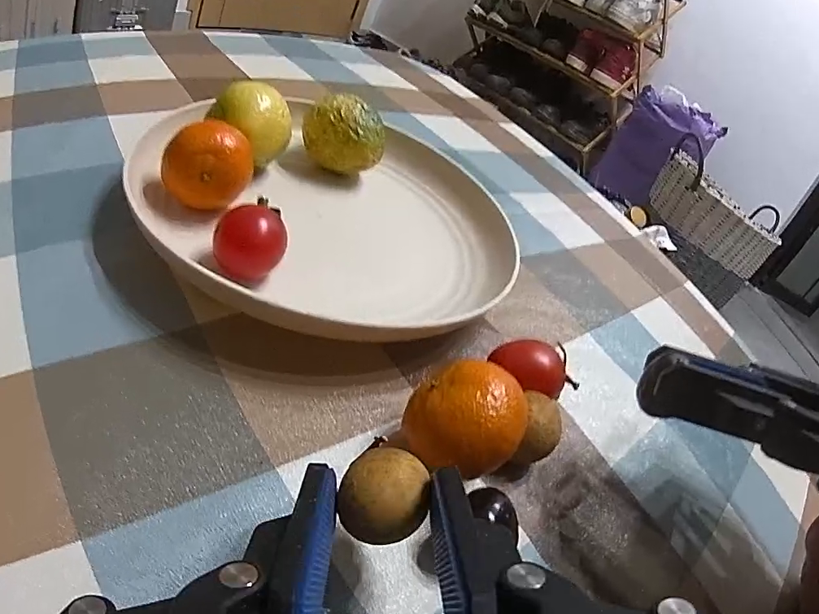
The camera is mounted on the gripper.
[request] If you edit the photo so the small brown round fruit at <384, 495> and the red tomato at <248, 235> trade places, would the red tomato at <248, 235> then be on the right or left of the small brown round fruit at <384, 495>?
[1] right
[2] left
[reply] 1
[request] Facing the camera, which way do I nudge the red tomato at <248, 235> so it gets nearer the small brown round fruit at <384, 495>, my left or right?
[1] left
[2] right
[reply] 1
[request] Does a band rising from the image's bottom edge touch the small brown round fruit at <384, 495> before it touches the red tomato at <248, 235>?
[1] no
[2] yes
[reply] 2
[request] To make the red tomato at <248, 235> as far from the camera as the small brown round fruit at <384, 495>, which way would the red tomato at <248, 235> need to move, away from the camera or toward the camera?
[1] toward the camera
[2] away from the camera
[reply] 1
